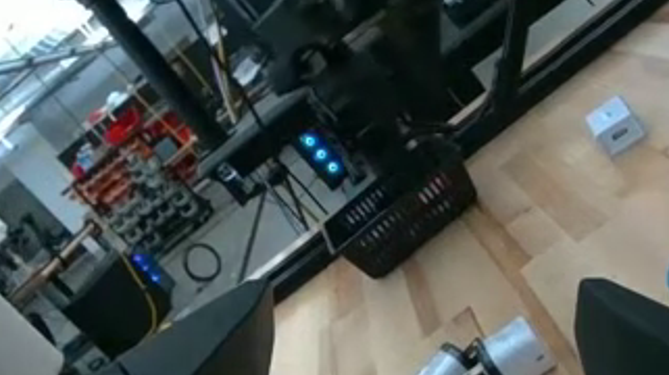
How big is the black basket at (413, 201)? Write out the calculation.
True size ≈ 13.5 cm
Edges: (346, 255), (461, 162)
Apparent size = √((461 - 346)² + (255 - 162)²) = 148 px
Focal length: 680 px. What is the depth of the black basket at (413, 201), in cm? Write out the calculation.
Distance from the camera = focal length · true size / apparent size = 680 · 13.5 / 148 = 62.0 cm
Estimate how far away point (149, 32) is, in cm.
114.2
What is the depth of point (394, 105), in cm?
52.9
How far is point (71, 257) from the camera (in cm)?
408.1
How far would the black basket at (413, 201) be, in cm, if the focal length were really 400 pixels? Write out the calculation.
Distance from the camera = focal length · true size / apparent size = 400 · 13.5 / 148 = 36.5 cm
